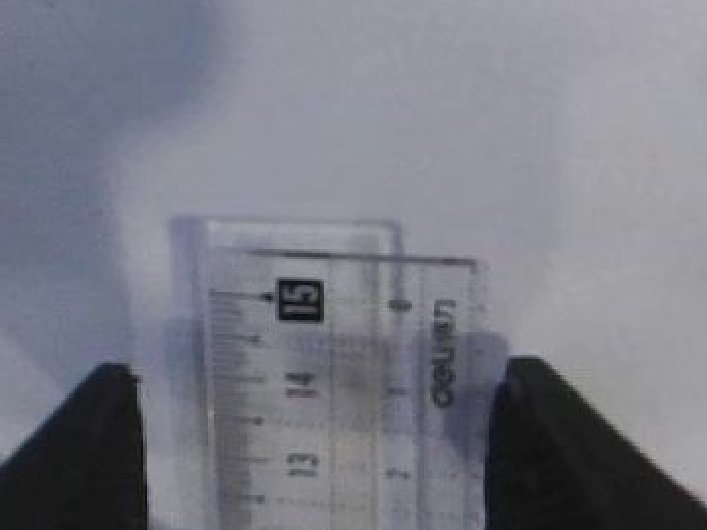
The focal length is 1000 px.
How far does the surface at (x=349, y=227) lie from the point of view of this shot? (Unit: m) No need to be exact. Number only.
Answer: 0.12
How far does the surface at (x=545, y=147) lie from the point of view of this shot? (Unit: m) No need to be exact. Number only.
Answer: 0.12
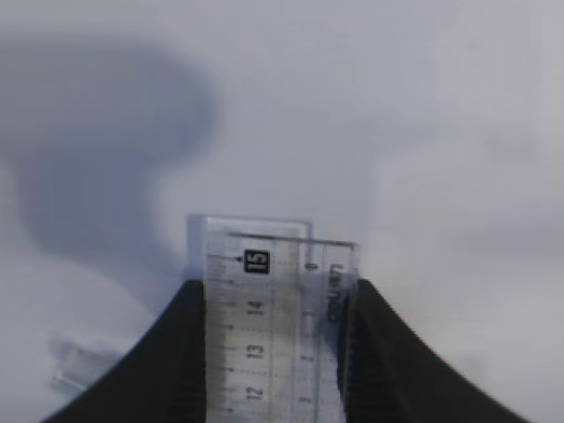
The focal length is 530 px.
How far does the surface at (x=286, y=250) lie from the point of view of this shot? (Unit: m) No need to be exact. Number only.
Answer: 0.10
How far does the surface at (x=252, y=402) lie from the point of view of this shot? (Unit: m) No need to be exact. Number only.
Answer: 0.11
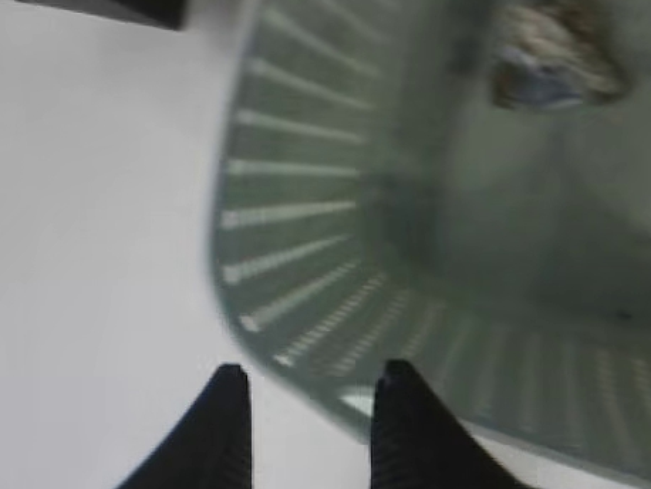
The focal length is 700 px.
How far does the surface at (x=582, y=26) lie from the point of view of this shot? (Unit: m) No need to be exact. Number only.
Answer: 0.20
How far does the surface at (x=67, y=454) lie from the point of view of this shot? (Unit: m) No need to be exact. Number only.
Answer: 0.27
